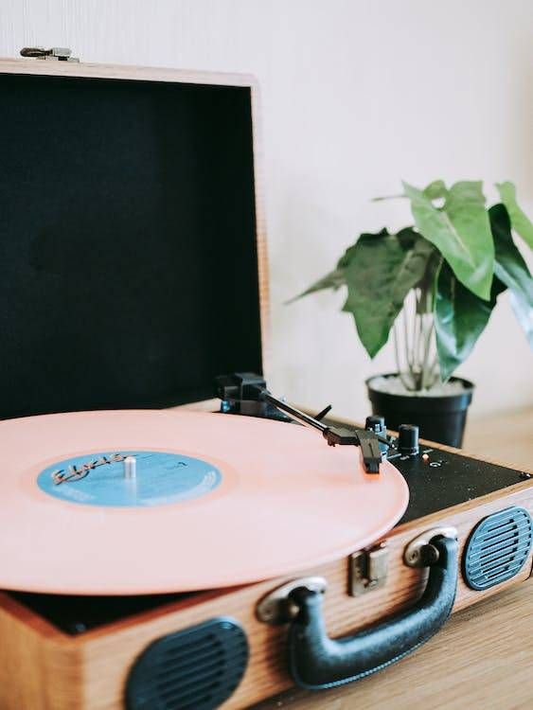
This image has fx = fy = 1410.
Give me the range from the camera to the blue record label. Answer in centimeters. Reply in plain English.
About 80.9 centimetres from the camera.

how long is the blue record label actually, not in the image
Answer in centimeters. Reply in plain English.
Roughly 10.7 centimetres at its longest.

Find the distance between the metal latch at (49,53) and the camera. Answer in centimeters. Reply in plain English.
I'd estimate 96.5 centimetres.

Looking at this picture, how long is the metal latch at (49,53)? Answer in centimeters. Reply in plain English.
4.0 centimetres or so.

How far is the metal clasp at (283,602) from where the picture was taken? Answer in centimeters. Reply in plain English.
73.3 centimetres from the camera.

